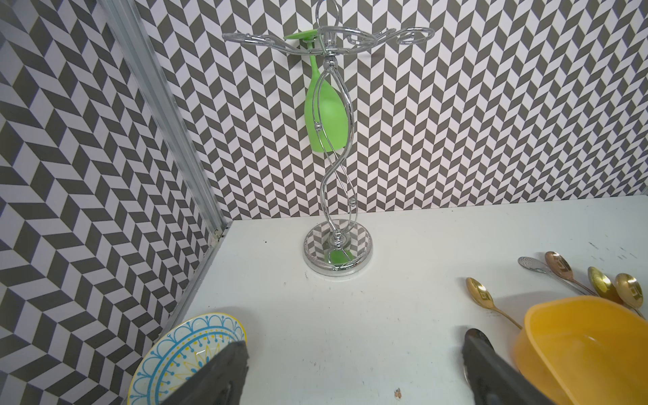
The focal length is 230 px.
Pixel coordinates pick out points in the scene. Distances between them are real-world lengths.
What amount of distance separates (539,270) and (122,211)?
72.4cm

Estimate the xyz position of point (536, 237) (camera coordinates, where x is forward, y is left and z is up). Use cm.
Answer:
(50.7, -42.6, -3.9)

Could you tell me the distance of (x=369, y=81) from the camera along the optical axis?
1.413ft

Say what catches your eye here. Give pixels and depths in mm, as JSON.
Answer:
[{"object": "patterned bowl", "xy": [182, 347], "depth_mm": 298}]

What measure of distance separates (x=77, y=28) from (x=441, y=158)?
2.041 ft

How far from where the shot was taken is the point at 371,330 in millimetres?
358

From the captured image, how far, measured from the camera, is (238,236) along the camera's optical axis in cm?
53.4

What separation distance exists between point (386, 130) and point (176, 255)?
19.56 inches

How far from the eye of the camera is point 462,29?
15.49 inches

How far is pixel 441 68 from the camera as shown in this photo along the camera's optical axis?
42.6 centimetres

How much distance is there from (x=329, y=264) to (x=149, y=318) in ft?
1.048

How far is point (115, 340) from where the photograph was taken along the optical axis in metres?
0.326

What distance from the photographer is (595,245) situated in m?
0.485

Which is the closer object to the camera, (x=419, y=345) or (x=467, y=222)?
(x=419, y=345)

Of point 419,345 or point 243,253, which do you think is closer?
point 419,345

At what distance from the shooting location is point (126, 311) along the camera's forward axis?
345mm

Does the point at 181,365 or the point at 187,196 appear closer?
the point at 181,365

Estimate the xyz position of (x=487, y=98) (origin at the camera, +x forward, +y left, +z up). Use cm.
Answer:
(46.1, -28.9, 22.8)
